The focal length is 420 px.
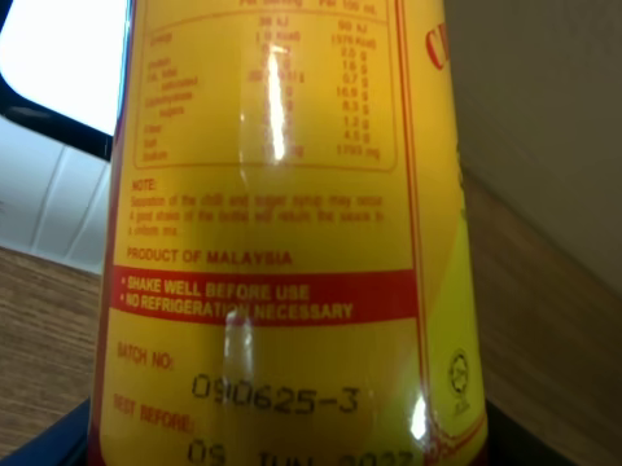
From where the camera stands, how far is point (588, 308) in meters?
0.375

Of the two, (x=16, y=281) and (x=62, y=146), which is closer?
(x=62, y=146)

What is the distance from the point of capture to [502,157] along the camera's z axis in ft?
0.876

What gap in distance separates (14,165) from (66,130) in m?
0.014

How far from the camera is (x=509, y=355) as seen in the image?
11.84 inches

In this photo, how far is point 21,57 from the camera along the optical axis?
0.302 ft

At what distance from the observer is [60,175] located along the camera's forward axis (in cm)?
9.9

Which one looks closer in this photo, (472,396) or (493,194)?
(472,396)

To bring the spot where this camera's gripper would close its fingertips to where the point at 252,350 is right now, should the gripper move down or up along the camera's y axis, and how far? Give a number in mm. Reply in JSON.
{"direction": "up", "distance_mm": 20}

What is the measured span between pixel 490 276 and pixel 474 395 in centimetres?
25.5

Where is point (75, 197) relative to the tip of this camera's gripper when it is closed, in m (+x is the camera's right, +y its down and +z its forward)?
(-0.054, -0.043, 0.007)

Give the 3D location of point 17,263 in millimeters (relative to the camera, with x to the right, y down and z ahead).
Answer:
(-103, 11, 141)

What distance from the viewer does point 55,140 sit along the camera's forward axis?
3.82 inches

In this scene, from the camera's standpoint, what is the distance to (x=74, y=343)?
14.8cm

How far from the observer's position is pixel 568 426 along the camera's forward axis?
1.086 ft

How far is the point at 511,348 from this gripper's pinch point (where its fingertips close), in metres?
0.257

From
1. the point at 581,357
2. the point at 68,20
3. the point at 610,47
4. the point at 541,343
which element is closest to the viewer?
the point at 68,20

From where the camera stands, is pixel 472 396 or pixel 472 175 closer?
pixel 472 396

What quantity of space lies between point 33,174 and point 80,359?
0.082 m

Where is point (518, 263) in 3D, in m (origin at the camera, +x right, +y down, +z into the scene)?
(0.155, 0.023, 0.320)

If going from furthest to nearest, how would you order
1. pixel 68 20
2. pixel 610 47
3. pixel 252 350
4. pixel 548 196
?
pixel 548 196 > pixel 610 47 > pixel 68 20 > pixel 252 350

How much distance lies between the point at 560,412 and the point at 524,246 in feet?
0.426

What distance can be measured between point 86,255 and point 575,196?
0.289 m

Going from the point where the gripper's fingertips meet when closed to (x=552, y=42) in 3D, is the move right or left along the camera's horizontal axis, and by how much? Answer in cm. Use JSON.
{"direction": "right", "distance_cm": 10.9}

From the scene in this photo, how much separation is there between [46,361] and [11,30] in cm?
10.8

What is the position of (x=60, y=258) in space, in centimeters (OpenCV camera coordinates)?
(-8.2, 0.8, 13.3)

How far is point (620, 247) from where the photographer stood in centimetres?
32.3
